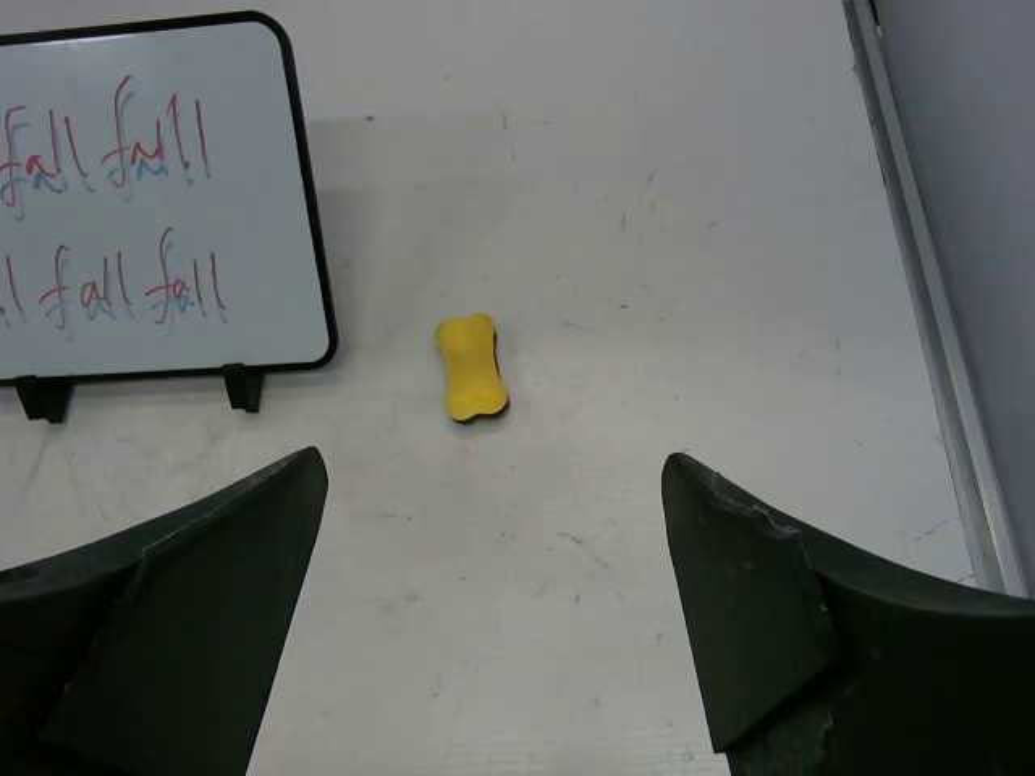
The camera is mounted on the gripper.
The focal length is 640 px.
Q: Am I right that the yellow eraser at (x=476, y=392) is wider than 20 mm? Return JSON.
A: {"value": true}
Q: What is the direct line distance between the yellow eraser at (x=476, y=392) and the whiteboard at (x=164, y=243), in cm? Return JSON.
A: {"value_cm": 21.9}
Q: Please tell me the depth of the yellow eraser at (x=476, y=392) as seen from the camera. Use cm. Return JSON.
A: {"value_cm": 40.8}
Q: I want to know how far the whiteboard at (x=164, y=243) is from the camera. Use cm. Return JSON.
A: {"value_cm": 39.8}
